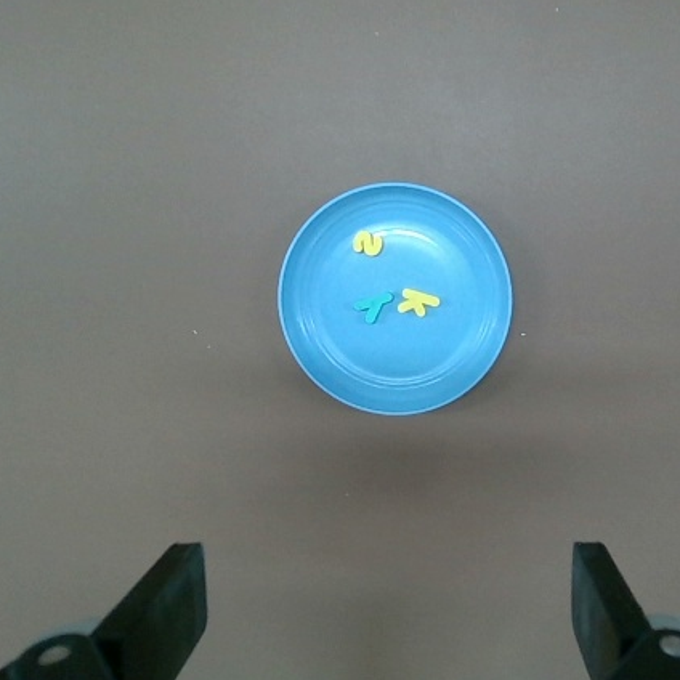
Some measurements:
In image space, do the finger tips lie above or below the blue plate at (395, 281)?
below
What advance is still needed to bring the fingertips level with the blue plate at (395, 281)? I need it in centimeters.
around 38.3 cm
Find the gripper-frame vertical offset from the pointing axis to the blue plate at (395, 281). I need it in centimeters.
up 6.4 cm
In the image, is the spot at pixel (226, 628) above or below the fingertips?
below
